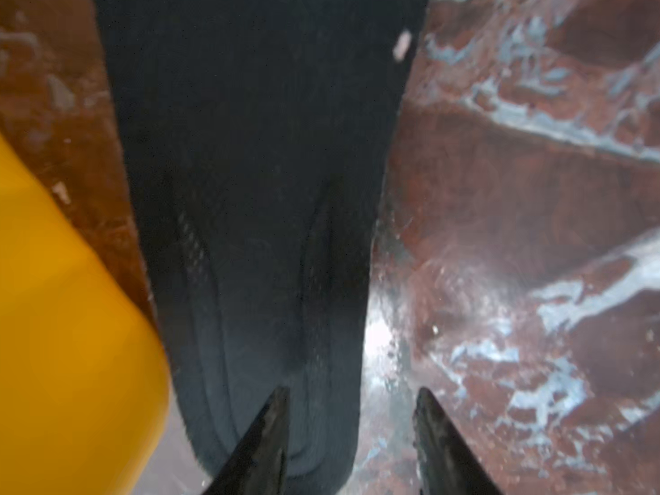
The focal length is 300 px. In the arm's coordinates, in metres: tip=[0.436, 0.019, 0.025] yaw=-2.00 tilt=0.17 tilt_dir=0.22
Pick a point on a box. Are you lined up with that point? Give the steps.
Box: pixel (22, 284)
Going straight down, the gripper lands at: (352, 377)
Gap right in the picture: about -0.078 m
Gap up in the picture: about 0.043 m
Picture right, in the arm's axes = (cos(yaw), sin(yaw)) = (cos(-2.00), sin(-2.00)) = (-0.416, -0.909)
Picture up, in the arm's axes = (-sin(yaw), cos(yaw)) = (0.909, -0.416)
Move = gap right * picture right + gap up * picture up = -0.078 * (-0.416, -0.909) + 0.043 * (0.909, -0.416) = (0.072, 0.053) m
New position = tip + move = (0.436, 0.019) + (0.072, 0.053) = (0.508, 0.072) m
Length of the move = sqrt(0.072^2 + 0.053^2) = 0.089 m
Lined up (within 0.02 m)? 0.089 >= 0.02, so no
